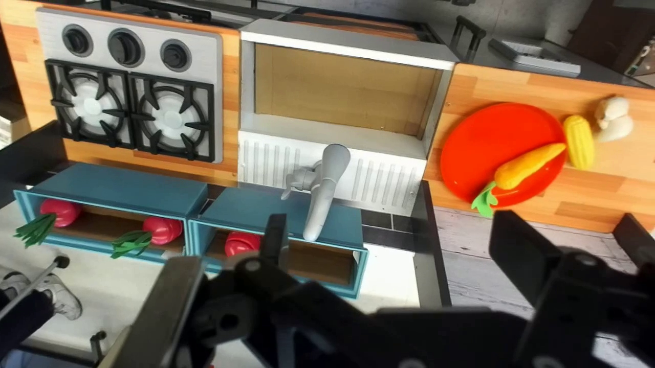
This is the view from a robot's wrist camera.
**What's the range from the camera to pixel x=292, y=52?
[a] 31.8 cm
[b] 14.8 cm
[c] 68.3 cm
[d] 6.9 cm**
[c]

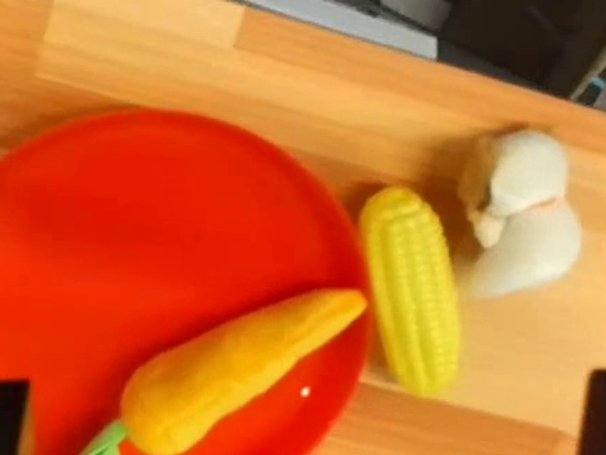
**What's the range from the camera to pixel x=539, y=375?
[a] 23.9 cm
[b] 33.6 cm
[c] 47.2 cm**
[c]

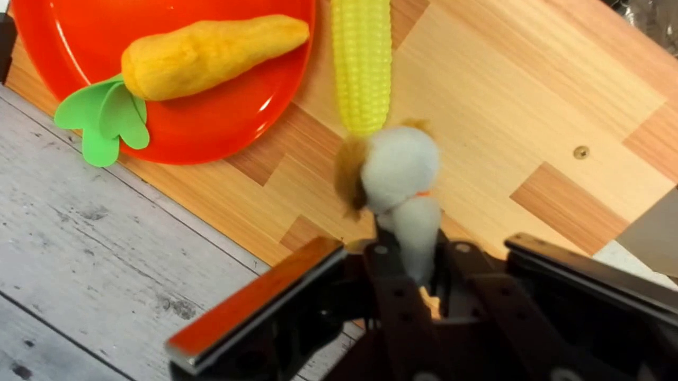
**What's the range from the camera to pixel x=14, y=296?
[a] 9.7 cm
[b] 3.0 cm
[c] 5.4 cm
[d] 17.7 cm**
[d]

